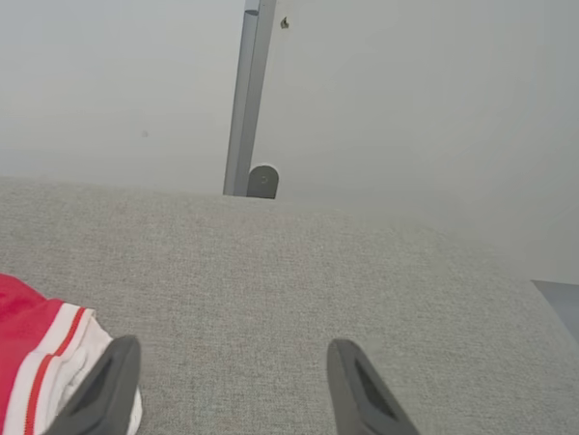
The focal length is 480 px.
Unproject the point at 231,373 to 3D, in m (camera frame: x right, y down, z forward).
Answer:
(-0.031, 0.082, 0.244)

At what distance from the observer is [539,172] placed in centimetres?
76.4

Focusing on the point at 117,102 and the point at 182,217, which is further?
the point at 117,102

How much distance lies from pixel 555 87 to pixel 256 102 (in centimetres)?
39.4

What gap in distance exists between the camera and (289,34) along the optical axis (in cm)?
60.9

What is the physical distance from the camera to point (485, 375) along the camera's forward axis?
0.29 metres

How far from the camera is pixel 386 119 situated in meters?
0.69

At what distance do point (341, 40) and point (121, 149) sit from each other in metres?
0.30

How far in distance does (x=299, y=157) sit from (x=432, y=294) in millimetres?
395

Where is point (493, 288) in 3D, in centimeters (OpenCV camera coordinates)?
(15.4, 5.5, 38.0)

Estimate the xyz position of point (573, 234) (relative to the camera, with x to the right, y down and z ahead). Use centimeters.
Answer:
(46.4, 3.1, 84.4)

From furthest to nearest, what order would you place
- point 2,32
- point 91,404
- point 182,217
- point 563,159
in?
point 563,159
point 2,32
point 182,217
point 91,404

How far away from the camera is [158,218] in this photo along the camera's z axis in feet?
1.13

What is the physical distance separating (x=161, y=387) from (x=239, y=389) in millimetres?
40

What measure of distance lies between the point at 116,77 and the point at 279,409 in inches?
17.13

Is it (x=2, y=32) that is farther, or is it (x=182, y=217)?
(x=2, y=32)

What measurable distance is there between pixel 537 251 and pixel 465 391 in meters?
0.66

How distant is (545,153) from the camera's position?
2.443 ft

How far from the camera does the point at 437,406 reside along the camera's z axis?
0.866 ft

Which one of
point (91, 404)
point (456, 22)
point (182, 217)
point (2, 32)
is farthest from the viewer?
point (456, 22)

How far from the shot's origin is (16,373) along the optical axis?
186 millimetres

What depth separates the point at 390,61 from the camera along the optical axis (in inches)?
25.32

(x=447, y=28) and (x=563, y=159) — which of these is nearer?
(x=447, y=28)
